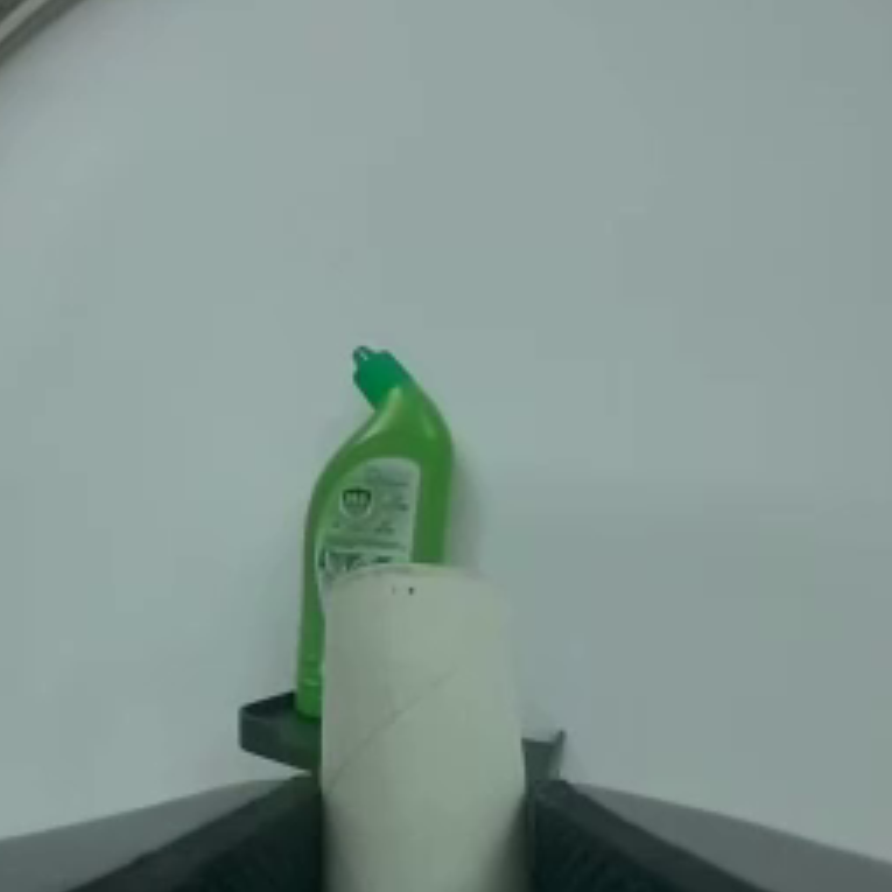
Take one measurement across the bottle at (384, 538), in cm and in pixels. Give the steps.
Physical size: about 8.4 cm
Endpoints: (305, 532), (444, 543)
Apparent size = sqrt((444 - 305)^2 + (543 - 532)^2) = 139 px
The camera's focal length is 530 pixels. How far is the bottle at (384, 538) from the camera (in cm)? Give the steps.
Distance = focal length * physical size / apparent size = 530 * 8.4 / 139 = 32.0 cm
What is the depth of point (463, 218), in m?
0.367
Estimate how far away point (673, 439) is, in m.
0.299
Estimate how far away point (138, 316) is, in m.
0.486
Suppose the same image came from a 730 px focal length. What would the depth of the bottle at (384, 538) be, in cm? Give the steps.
Distance = focal length * physical size / apparent size = 730 * 8.4 / 139 = 44.1 cm
